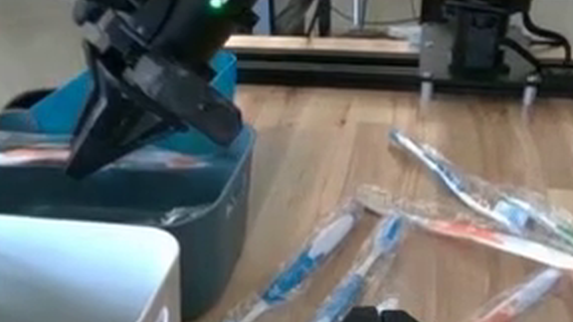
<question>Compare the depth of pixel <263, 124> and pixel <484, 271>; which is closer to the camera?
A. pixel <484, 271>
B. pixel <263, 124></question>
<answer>A.</answer>
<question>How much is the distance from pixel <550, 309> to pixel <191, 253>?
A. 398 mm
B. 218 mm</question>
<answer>B.</answer>
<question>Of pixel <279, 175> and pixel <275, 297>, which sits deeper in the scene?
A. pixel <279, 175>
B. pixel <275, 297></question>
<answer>A.</answer>
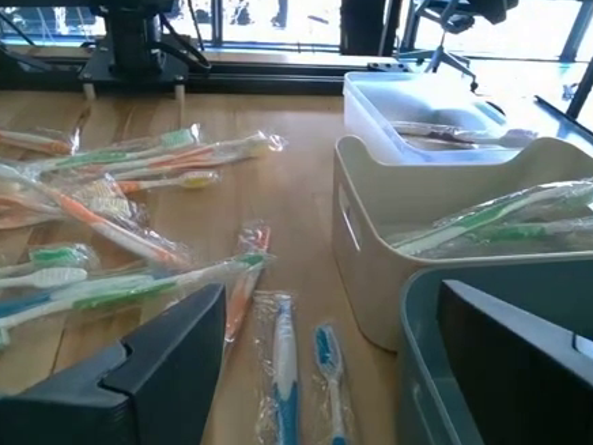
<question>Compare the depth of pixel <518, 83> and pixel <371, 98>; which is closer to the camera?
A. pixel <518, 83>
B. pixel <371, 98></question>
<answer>B.</answer>
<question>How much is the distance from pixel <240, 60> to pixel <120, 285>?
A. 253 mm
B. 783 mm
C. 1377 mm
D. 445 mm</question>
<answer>D.</answer>
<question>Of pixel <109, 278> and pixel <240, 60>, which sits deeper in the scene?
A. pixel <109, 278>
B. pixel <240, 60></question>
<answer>B.</answer>
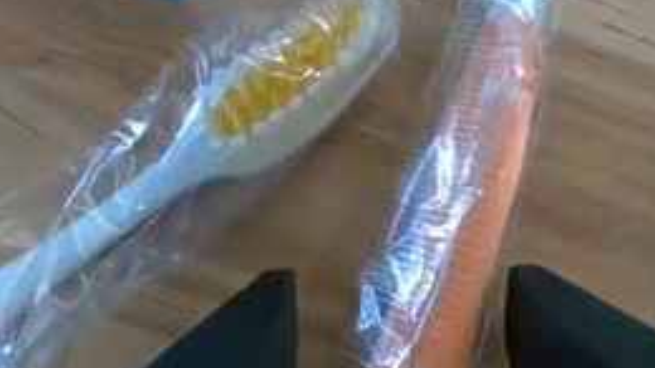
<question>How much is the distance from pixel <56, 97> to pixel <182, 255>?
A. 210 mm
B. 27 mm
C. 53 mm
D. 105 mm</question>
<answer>B.</answer>
